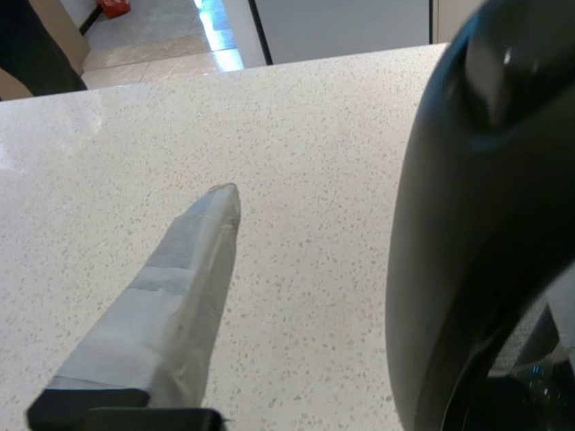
nearer the camera? point (43,246) or point (323,93)

Point (43,246) is nearer the lens.

Point (281,39) vs point (106,49): is the first one nearer the camera?

Yep.

What's the depth to point (446,32) in feet?

5.8 ft from the camera.

Find which of point (426,6) and point (32,319) lies farther from the camera.

Point (426,6), I'd say.

